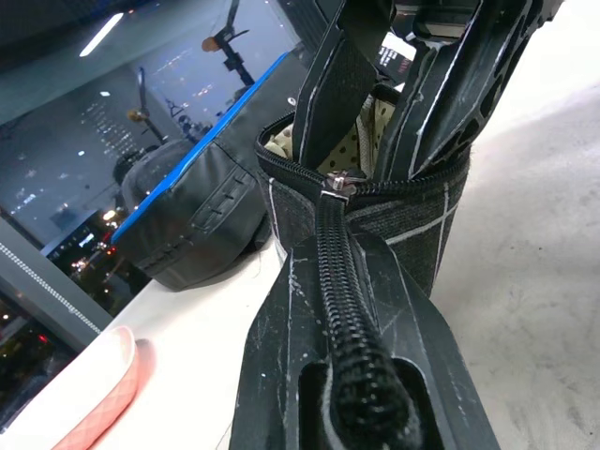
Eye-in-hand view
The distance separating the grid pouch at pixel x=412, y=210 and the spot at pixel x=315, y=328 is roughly 0.054 m.
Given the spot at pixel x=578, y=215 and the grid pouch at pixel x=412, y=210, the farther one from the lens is the spot at pixel x=578, y=215.
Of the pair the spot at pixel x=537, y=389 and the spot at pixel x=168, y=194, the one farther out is the spot at pixel x=168, y=194.
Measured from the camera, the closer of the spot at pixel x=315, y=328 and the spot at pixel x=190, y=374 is the spot at pixel x=315, y=328.
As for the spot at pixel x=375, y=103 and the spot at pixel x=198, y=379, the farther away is the spot at pixel x=198, y=379.
